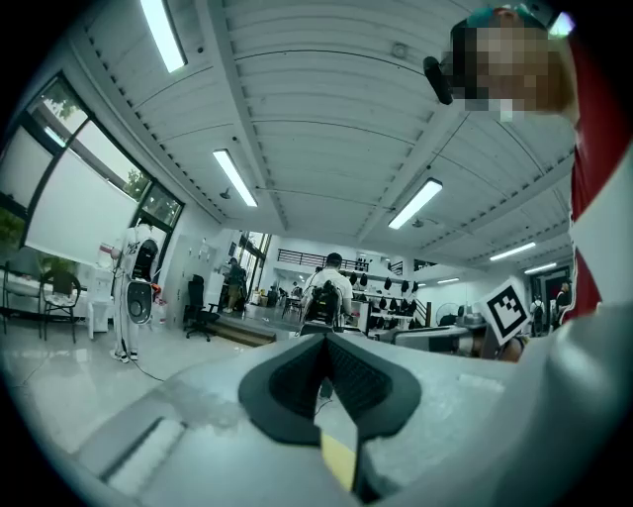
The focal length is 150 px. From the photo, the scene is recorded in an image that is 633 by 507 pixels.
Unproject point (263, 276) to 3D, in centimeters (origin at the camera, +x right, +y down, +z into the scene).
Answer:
(-187.9, 74.3, 488.2)

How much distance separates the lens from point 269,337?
284.6 centimetres

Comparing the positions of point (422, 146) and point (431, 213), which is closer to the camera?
point (422, 146)

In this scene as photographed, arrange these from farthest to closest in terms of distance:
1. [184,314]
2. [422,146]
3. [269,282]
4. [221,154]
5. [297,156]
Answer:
[269,282], [184,314], [297,156], [221,154], [422,146]

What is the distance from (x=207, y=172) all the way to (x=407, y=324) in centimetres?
490.8

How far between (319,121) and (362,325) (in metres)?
2.51

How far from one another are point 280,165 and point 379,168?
1354 millimetres

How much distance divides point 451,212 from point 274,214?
3375mm

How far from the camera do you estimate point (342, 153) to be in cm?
159.1

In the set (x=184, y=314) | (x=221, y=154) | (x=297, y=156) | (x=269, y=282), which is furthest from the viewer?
(x=269, y=282)

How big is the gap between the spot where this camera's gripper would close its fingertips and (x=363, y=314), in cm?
210.7

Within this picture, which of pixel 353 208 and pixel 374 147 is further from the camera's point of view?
pixel 353 208

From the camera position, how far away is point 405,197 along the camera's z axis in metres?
2.07

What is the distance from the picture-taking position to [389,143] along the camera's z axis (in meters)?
1.31

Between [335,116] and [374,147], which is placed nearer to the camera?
[335,116]

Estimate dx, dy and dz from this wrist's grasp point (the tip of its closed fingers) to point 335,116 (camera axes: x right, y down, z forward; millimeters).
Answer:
(160, -1423, 1045)

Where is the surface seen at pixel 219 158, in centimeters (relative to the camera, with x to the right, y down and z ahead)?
(-117.7, -113.7, 139.1)

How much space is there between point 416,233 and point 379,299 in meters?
1.70

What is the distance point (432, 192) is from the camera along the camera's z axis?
1409mm

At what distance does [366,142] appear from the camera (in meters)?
1.38

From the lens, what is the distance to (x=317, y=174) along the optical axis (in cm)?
199.6

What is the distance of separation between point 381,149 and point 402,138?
262 millimetres

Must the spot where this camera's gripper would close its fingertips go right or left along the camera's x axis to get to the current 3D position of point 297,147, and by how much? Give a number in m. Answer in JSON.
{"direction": "left", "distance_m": 0.272}

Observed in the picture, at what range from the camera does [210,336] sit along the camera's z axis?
2.29m

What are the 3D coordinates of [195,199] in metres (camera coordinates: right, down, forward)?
(-2.713, -1.222, 2.622)

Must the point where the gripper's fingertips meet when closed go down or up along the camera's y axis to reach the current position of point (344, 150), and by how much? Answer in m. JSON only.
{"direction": "up", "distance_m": 1.290}

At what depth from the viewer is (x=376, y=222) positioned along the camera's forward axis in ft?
8.58
